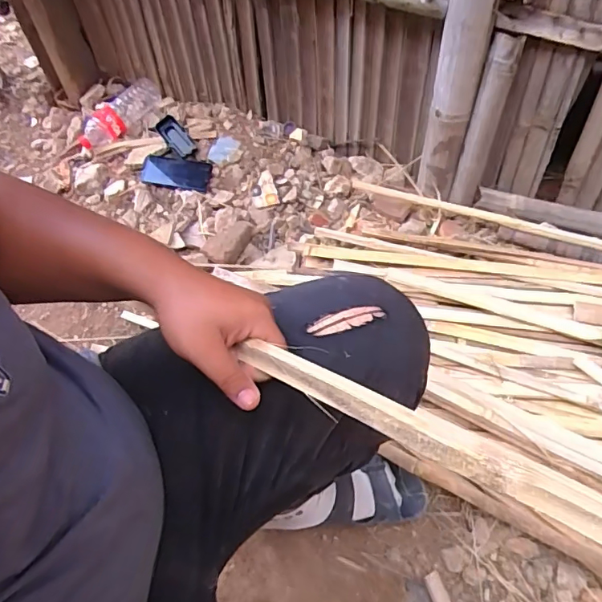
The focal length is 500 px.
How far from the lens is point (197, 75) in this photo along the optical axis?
4.046ft

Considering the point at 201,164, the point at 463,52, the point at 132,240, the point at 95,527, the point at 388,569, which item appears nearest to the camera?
the point at 95,527

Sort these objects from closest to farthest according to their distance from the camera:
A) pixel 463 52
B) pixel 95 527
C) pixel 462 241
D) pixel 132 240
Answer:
pixel 95 527 → pixel 132 240 → pixel 463 52 → pixel 462 241

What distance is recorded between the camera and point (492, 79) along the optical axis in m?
0.849

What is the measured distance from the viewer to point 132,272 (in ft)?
1.349

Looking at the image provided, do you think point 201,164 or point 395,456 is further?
point 201,164

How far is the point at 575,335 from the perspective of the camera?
2.790 feet

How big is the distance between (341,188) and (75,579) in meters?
0.922

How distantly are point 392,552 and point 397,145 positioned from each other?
805mm

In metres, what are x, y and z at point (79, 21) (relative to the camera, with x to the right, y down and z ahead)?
(-0.555, -0.702, 1.264)

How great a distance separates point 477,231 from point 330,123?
1.372 ft

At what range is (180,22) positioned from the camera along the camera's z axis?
115.8cm

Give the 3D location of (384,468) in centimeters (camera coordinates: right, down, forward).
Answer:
(12.7, 25.3, 76.1)

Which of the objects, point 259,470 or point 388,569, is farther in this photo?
point 388,569

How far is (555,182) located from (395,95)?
1.373 feet

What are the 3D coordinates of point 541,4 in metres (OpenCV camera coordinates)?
(0.377, -0.465, 0.790)

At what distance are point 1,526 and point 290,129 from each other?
41.32 inches

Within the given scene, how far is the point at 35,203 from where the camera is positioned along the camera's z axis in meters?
0.425

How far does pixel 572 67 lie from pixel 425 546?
2.607ft

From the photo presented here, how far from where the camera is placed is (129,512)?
336mm

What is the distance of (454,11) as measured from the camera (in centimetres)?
82.1

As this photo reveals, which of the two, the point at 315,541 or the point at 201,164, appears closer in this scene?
the point at 315,541

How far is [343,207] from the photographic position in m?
1.082
